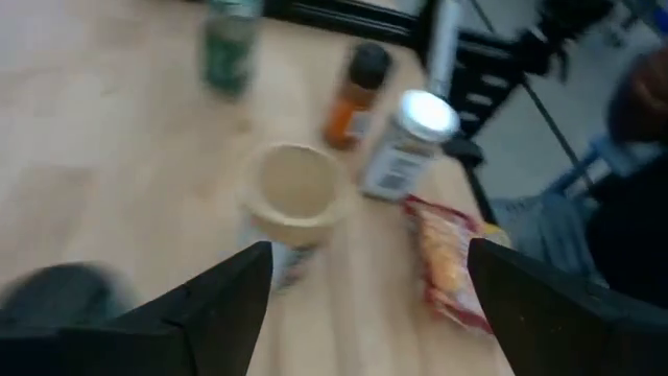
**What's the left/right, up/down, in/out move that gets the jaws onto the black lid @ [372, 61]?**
Shift 20 mm right, 62 mm up and 218 mm forward.

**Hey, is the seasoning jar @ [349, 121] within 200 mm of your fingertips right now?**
nope

